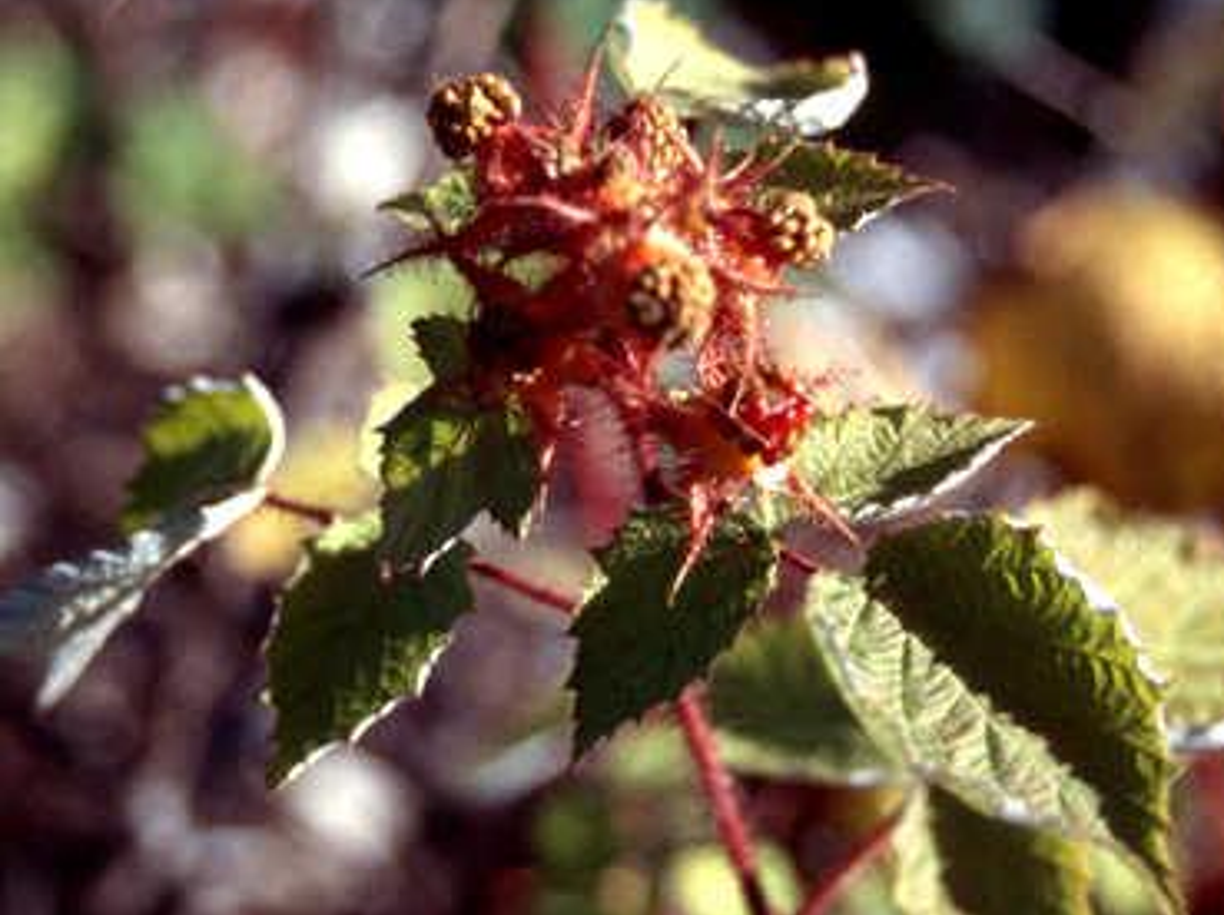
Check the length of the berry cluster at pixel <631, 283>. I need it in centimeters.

6.1 cm, roughly.

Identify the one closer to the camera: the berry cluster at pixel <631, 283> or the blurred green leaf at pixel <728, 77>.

The closer one is the berry cluster.

